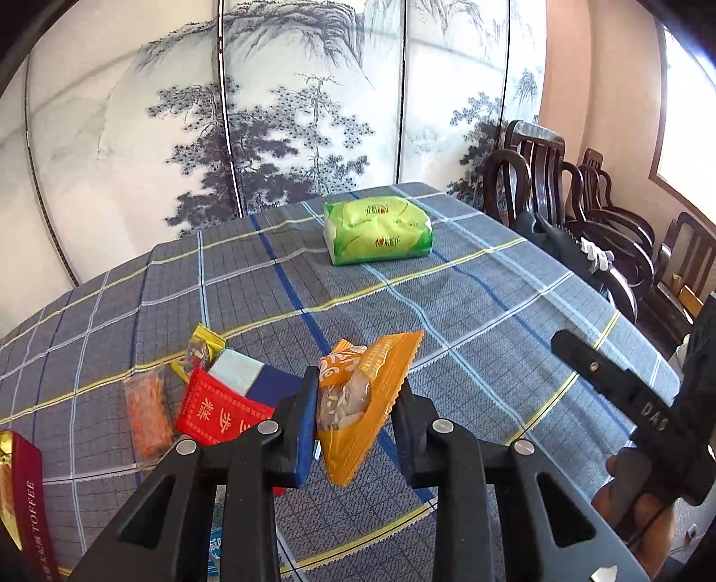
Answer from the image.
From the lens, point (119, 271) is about 35.8 cm away.
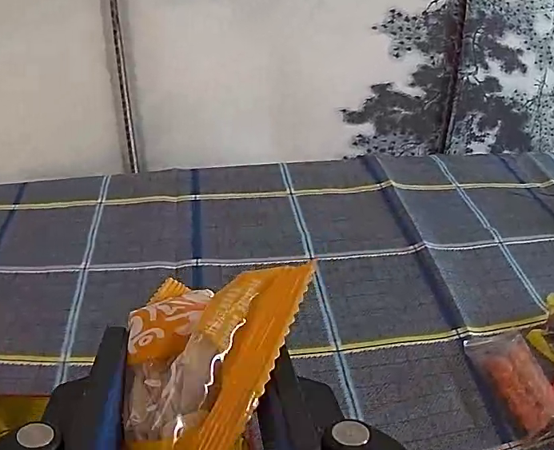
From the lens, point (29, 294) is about 39.6 cm away.
